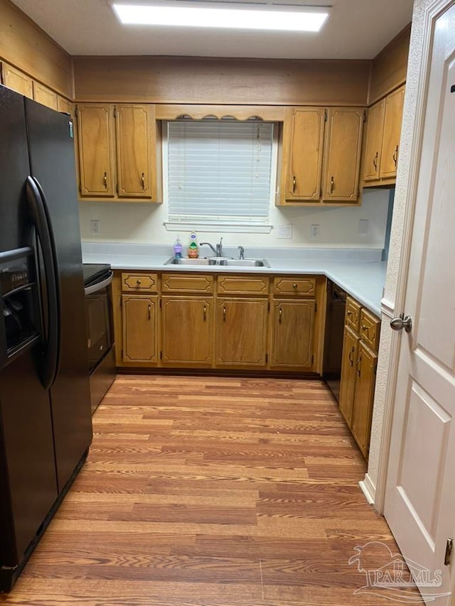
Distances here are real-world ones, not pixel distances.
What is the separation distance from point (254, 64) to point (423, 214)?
2.34 metres

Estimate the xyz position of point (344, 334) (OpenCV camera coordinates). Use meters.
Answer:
(0.75, 0.20, 2.67)

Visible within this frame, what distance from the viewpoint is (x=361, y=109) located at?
130 inches

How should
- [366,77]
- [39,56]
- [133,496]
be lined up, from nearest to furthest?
1. [133,496]
2. [39,56]
3. [366,77]

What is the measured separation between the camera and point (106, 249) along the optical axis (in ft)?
12.5

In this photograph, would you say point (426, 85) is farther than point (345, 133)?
No

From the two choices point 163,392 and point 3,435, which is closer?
point 3,435

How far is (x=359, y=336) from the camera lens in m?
2.36

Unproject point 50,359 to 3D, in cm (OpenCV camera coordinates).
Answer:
(-69, 22, 164)

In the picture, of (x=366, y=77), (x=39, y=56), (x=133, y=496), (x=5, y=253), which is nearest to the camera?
(x=5, y=253)

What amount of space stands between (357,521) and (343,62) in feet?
10.3

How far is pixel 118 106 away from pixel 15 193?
2.21 m

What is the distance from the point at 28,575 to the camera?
62.7 inches

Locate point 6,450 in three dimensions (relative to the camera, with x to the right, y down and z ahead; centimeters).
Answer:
(-75, 50, 143)

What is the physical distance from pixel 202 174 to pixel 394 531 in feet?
9.91

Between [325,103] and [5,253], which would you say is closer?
[5,253]

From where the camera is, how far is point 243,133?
11.9ft

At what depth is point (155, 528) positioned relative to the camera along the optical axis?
1837mm

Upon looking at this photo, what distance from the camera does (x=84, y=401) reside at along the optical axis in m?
2.19

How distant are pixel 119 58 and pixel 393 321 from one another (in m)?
2.92

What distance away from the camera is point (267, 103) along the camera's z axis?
131 inches

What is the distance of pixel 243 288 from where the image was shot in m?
3.29

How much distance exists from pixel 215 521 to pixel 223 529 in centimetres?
6
